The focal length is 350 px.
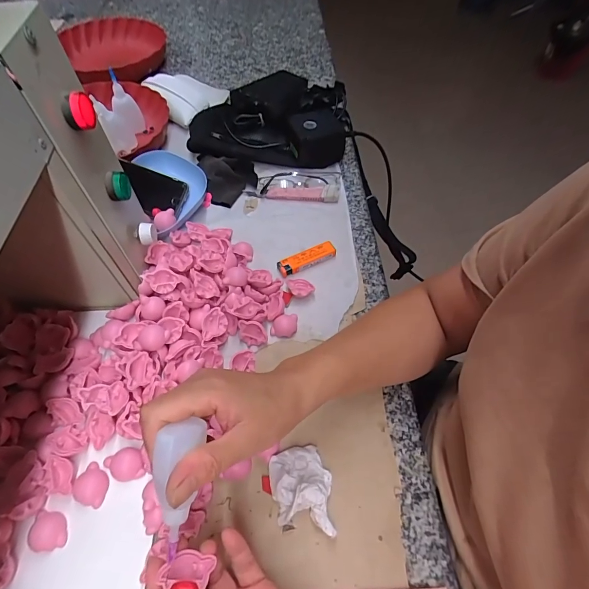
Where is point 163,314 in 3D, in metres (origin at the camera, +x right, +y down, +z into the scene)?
(-0.149, 0.022, 0.400)

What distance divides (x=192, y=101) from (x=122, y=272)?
43.5 centimetres

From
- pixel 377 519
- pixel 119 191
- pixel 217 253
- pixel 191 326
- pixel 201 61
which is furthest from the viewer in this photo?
pixel 201 61

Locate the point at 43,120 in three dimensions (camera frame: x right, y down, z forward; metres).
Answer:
(-0.185, -0.128, 0.260)

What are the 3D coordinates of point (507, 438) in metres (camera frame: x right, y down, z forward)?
(0.156, 0.105, 0.258)

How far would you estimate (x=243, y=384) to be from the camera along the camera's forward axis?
249mm

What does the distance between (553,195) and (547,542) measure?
9.19 inches

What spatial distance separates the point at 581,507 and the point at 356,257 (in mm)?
338

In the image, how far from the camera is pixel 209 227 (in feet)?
1.728

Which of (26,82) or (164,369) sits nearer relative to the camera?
(26,82)

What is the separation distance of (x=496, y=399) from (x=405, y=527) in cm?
15.1

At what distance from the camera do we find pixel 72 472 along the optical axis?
0.324m

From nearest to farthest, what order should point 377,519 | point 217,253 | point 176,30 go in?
point 377,519 < point 217,253 < point 176,30

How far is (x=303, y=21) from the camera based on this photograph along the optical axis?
3.154 feet

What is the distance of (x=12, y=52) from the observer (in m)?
0.234

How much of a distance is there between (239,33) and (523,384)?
1.078 metres

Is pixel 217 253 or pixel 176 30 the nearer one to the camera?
pixel 217 253

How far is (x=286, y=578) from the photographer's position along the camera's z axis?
0.302 meters

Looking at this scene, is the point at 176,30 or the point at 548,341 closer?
the point at 548,341

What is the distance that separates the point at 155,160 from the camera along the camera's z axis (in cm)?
53.2

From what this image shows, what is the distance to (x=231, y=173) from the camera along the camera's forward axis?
0.555 meters

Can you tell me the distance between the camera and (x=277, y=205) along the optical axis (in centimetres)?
54.1

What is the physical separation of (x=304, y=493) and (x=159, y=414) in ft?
0.556
